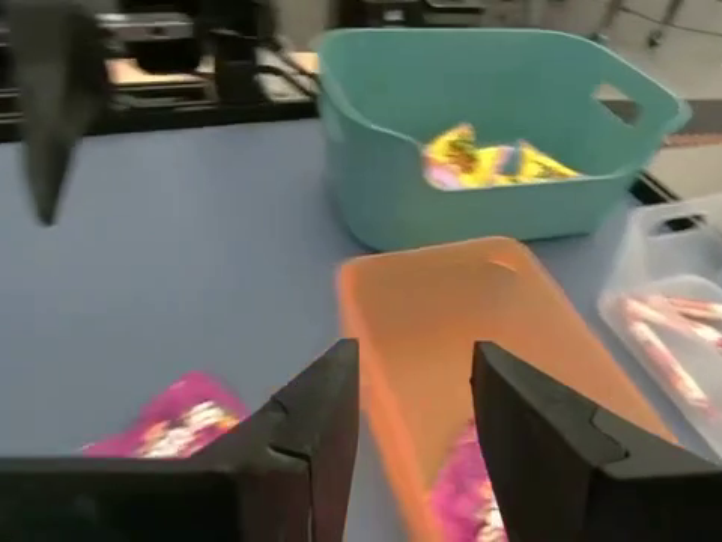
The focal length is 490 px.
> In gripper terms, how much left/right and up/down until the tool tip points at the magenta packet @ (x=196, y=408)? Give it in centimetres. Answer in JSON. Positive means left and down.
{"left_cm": 11.3, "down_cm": 11.5}
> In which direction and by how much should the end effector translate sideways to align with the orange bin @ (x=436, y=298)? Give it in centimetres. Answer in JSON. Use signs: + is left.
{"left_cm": -3.1}
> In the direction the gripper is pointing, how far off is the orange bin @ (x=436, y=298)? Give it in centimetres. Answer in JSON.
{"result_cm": 20.6}
